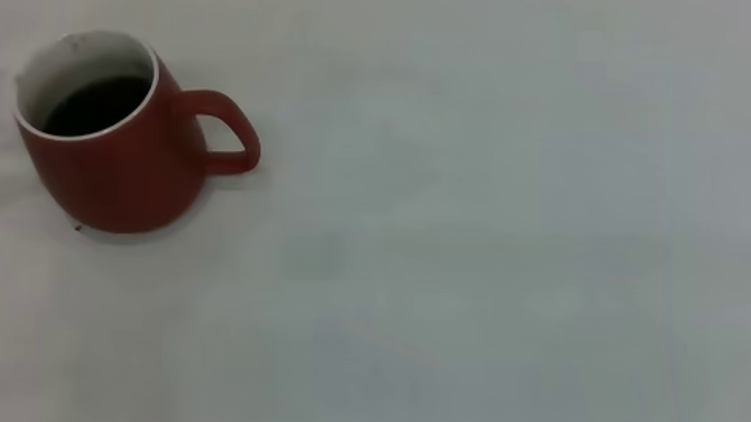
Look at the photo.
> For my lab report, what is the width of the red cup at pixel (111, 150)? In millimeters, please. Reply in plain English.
To fit around the red cup at pixel (111, 150), the fingers should spread 94 mm.
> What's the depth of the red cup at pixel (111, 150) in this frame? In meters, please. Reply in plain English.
In this image, the depth of the red cup at pixel (111, 150) is roughly 0.505 m.
